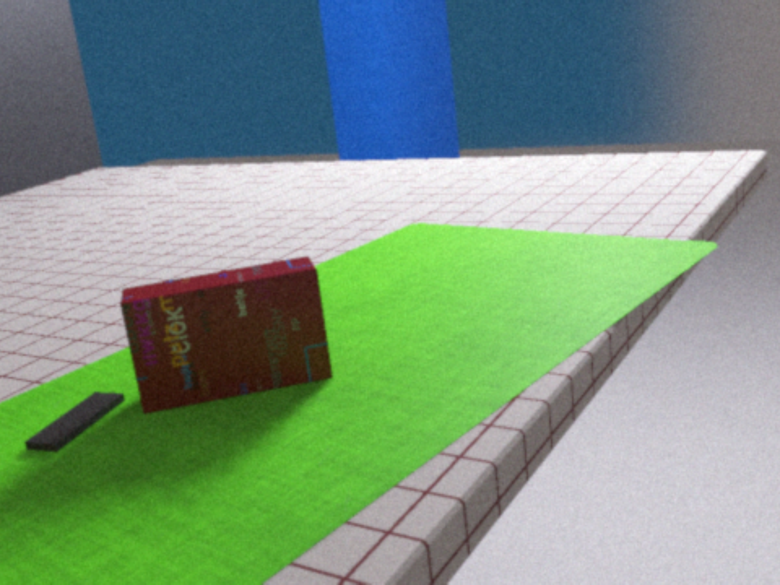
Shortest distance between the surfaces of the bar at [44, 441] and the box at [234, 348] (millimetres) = 11
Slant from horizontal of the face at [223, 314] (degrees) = 90
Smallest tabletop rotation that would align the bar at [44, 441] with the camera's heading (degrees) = 21
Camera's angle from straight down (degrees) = 72
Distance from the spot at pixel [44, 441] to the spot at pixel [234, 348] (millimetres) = 112
